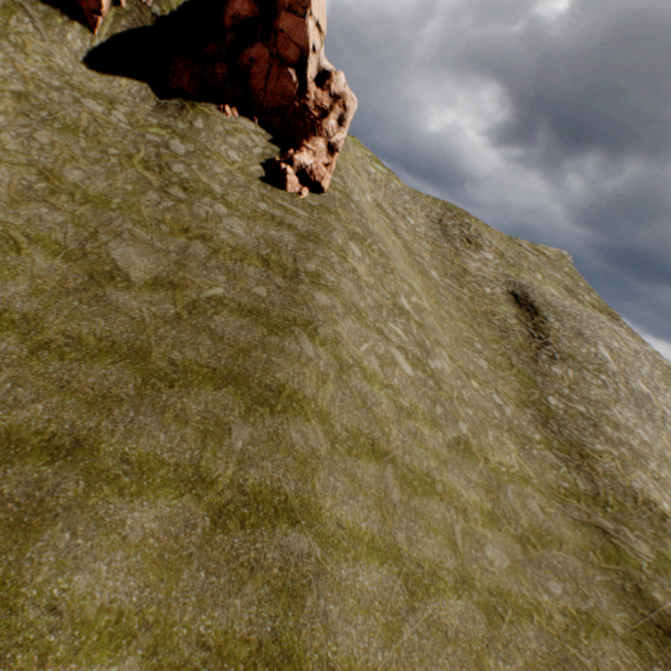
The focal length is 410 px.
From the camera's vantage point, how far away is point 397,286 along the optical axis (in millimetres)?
22852

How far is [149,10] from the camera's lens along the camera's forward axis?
21688mm

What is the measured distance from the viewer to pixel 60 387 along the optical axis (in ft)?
34.8

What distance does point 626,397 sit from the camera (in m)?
31.4

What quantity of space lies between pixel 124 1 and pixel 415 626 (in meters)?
30.3

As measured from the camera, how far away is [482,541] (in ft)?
50.0

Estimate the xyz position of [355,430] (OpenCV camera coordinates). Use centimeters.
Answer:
(65, 324, 1425)

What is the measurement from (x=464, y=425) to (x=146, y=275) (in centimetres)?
1528

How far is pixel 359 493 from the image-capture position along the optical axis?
42.3ft

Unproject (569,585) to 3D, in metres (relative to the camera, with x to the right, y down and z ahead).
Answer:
(8.62, 9.24, 15.87)

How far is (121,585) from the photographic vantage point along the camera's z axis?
853 centimetres

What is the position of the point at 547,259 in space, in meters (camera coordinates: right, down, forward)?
(31.88, -11.68, 62.85)

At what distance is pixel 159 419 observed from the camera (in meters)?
11.0

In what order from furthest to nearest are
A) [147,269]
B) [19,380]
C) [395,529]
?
1. [147,269]
2. [395,529]
3. [19,380]

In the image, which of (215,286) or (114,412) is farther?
(215,286)

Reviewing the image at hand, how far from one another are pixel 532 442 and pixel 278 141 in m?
22.4

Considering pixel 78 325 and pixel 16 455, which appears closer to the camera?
pixel 16 455

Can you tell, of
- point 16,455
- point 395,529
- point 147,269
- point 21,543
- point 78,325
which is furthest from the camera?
point 147,269

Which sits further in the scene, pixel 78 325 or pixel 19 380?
pixel 78 325

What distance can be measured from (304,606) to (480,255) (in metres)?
39.1

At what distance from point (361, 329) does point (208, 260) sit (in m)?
6.99

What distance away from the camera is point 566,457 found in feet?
74.3

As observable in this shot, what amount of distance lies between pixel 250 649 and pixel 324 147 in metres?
24.2
